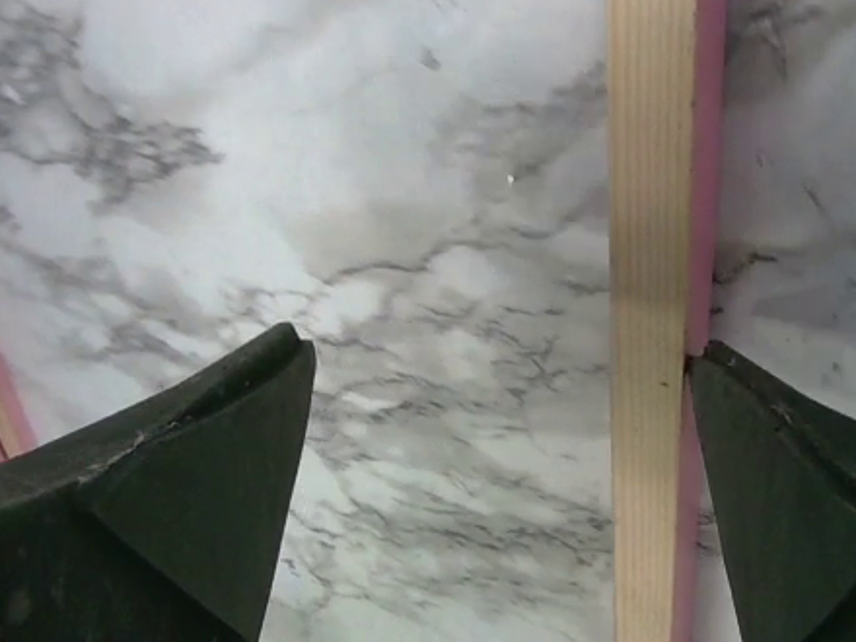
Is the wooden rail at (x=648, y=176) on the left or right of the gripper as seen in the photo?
right
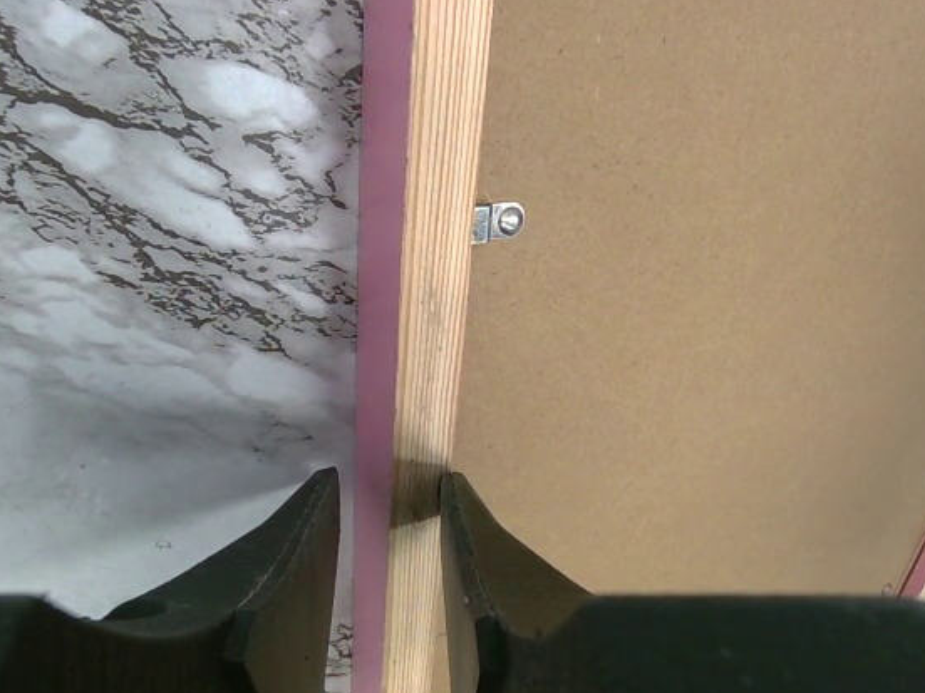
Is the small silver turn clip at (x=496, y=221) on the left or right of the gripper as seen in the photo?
right
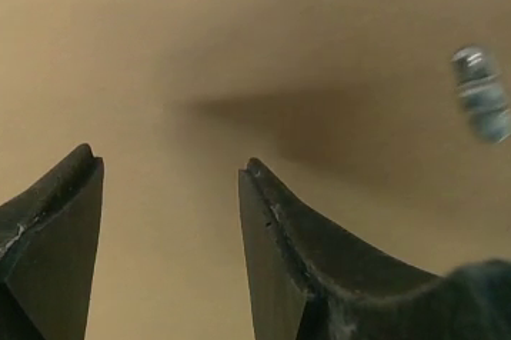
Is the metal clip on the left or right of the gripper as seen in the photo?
right
